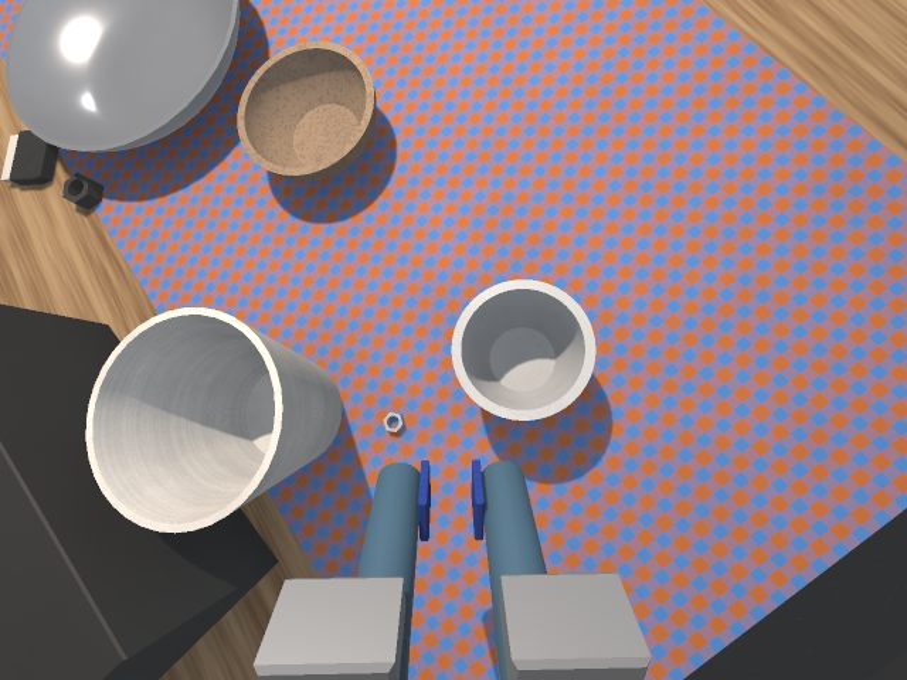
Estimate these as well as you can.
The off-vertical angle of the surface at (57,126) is 39 degrees.
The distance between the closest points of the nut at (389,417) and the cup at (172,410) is 2.5 centimeters.
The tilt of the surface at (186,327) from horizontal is 80 degrees.
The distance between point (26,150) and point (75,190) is 5.3 centimeters.
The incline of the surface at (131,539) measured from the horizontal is 90 degrees.
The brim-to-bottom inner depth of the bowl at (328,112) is 2.6 centimeters.
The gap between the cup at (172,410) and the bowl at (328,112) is 9.1 centimeters.
